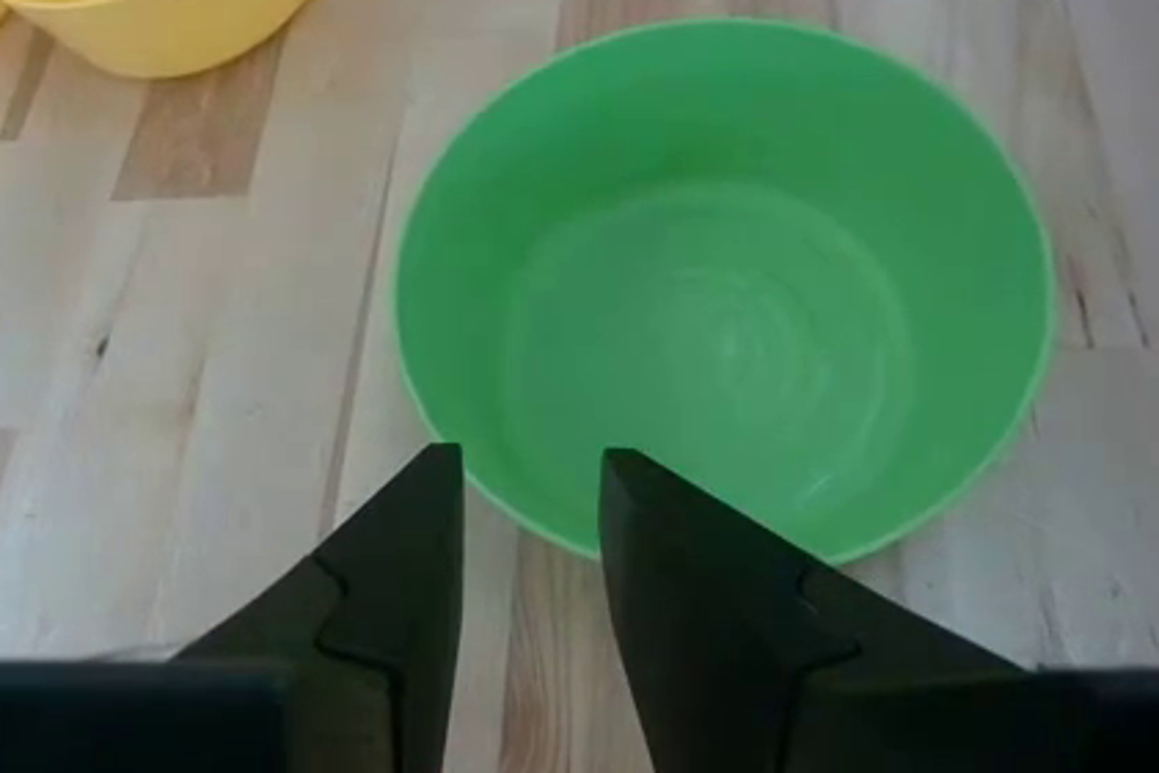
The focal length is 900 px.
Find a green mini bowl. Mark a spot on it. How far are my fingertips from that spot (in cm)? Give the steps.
Where the fingertips would meet: at (537, 486), depth ≈ 10.9 cm
Green mini bowl: at (733, 298), depth ≈ 21.0 cm
Forward = object depth - fingertip depth = 21.0 - 10.9 = 10.1 cm
Right of the fingertips ≈ 5.6 cm
Down from the fingertips ≈ -2.7 cm
Distance = √(forward² + right² + down²) = √(10.1² + 5.6² + (-2.7)²) = 11.9 cm
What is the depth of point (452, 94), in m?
0.262
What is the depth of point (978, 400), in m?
0.161
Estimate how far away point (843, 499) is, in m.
0.180
